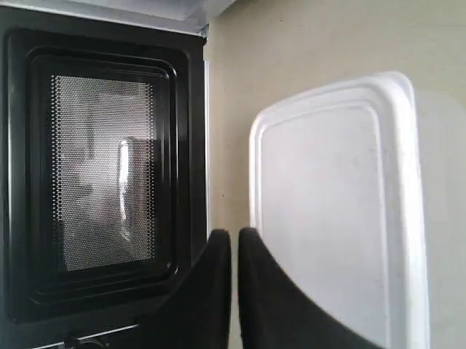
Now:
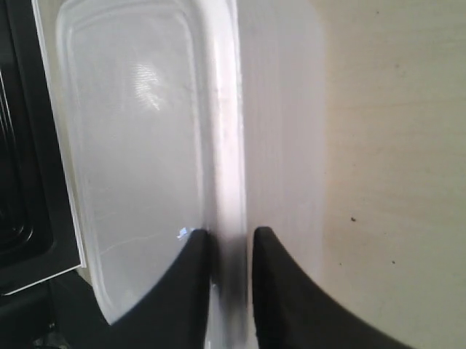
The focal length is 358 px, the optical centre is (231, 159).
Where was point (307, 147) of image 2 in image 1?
[451, 205]
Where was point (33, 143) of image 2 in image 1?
[189, 195]
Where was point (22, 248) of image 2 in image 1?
[167, 281]
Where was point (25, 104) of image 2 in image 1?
[188, 164]
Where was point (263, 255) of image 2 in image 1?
on the gripper
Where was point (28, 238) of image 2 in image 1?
[172, 274]
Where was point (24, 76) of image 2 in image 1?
[191, 144]
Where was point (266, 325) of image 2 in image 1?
on the gripper
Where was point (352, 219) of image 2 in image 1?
out of view
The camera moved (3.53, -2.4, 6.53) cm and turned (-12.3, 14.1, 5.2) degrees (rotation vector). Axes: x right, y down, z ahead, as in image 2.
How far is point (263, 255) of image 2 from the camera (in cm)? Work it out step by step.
Match in image 1: it moves with the camera, so can't triangulate
Depth by eye ≈ 9.6 cm
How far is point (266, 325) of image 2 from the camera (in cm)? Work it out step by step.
Match in image 1: it moves with the camera, so can't triangulate
Depth by eye ≈ 8.6 cm
